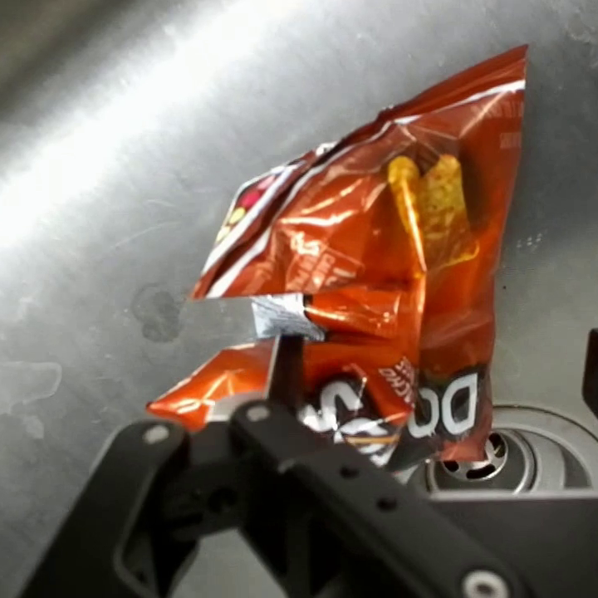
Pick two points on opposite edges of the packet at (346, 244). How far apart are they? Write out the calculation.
Actual size ≈ 8.7 cm
Endpoints: (220, 231), (498, 261)
Apparent size = √((498 - 220)² + (261 - 231)²) = 280 px
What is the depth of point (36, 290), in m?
0.231
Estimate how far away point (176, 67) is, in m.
0.205
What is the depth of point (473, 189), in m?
0.179
